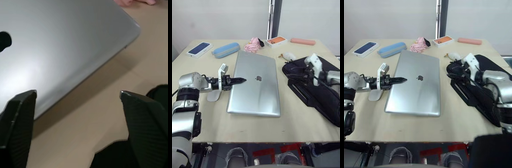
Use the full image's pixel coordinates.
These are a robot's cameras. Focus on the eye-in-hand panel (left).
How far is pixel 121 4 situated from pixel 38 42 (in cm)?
29.8

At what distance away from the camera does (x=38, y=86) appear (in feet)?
0.54

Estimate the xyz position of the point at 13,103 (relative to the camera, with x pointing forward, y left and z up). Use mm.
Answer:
(74, 32, -9)

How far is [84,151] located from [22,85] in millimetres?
96

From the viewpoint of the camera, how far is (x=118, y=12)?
21.5 centimetres

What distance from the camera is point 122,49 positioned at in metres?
0.20

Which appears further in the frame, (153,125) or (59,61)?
(59,61)

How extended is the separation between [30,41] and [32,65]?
31 mm

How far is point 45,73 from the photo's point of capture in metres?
0.17

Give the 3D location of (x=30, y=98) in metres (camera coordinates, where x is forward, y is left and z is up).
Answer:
(0.090, 0.029, -0.008)

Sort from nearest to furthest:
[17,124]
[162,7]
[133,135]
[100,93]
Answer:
1. [17,124]
2. [133,135]
3. [100,93]
4. [162,7]

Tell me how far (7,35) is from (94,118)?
14.1 cm

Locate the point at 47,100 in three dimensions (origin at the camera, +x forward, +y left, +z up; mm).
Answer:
(158, 34, -16)

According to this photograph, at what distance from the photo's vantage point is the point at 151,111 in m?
0.08

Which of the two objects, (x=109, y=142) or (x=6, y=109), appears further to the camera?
(x=109, y=142)

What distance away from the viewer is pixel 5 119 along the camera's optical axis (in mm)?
65

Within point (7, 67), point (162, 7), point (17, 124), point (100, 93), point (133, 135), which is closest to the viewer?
point (17, 124)

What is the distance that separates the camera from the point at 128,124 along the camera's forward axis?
0.10 meters

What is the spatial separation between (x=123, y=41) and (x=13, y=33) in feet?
0.41

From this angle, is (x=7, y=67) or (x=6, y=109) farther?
(x=7, y=67)

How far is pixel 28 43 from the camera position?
18.0cm

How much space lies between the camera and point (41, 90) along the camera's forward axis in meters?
0.16

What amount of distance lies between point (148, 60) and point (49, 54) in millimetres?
178
